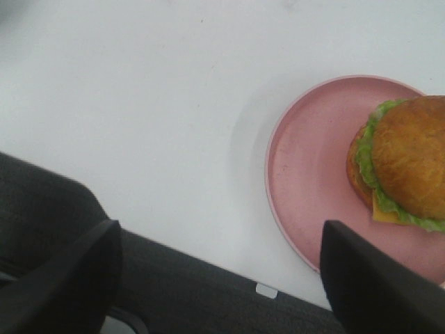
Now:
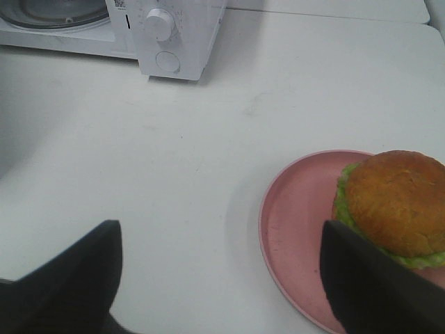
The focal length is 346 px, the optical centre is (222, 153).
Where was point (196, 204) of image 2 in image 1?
[205, 108]
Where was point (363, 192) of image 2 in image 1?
[395, 140]
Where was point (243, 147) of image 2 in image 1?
[271, 52]
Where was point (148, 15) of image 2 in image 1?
out of view
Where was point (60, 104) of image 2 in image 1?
out of view
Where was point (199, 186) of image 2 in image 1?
[212, 87]
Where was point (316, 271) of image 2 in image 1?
[315, 202]
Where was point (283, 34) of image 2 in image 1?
out of view
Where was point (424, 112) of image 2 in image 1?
out of view
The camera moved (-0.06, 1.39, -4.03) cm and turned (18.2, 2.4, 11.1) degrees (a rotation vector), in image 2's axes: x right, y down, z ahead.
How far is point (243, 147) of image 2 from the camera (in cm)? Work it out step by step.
Same point in image 1: (271, 52)
Lens distortion: small
With the camera's turn undone = (271, 52) rotated by (-18.2, -2.4, -11.1) degrees = (245, 158)
Parallax in y = 158 − 147 = 11 px
Pixels from centre = 158 − 153 = 5 px
Depth = (focal length × move down − pixels from centre × move ahead) / parallax = (346 × 1.39 − 5 × (-4.03)) / 11 = (480.94 − (-20.15)) / 11 = 501.09 / 11 = 45.6 cm
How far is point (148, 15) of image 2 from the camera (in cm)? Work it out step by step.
Same point in image 1: out of view, so can't triangulate
Estimated depth ≈ 43.3 cm
